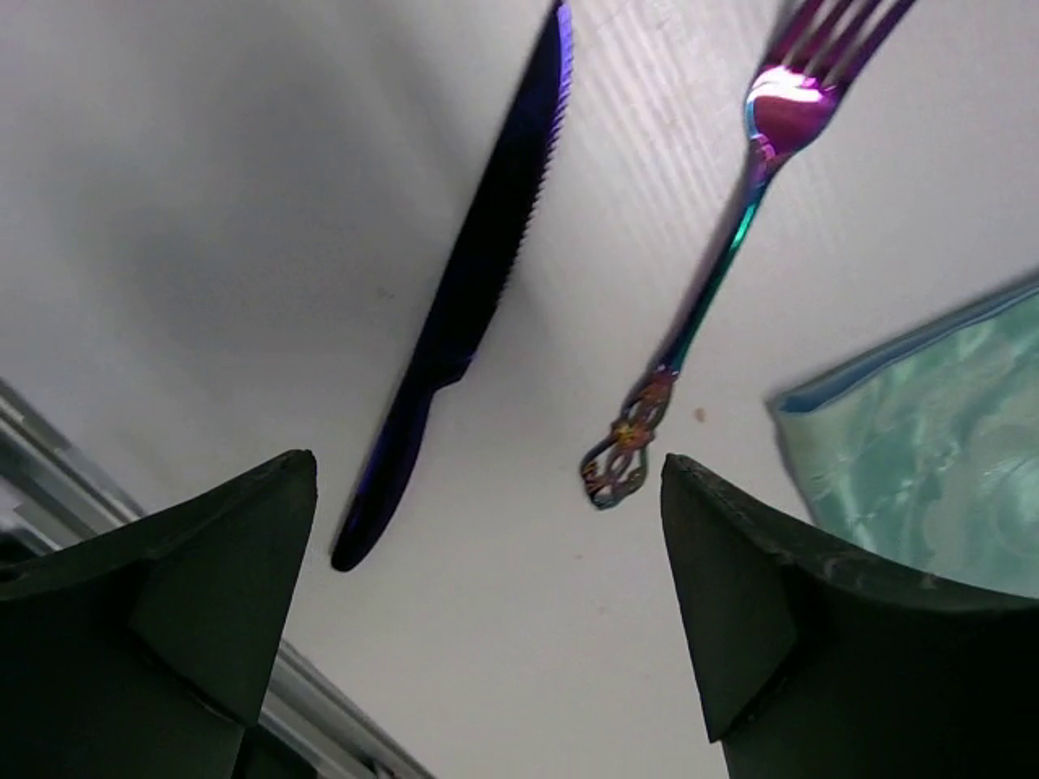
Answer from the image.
**Jaw opening for the dark knife near (484, 250) in mm?**
19 mm

**Estimate, in the real 3D scene, the distance from the fork near (828, 41) to the dark knife near (484, 250). I need it in mm.**
111 mm

